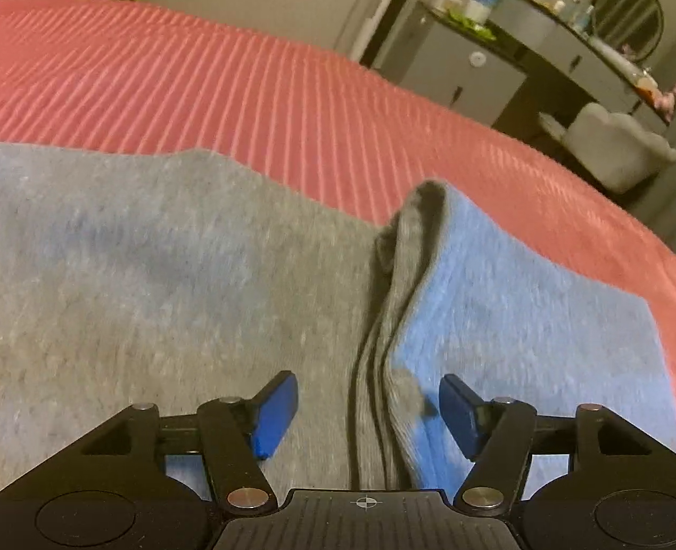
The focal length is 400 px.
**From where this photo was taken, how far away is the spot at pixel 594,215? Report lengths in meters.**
0.497 meters

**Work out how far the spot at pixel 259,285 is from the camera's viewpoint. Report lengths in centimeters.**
18.1 centimeters

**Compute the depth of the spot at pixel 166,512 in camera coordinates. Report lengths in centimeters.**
5.5 centimeters

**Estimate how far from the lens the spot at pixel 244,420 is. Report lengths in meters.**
0.100 meters

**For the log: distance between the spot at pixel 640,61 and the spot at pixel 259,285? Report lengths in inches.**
87.4 inches

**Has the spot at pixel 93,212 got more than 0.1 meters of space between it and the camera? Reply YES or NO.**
YES

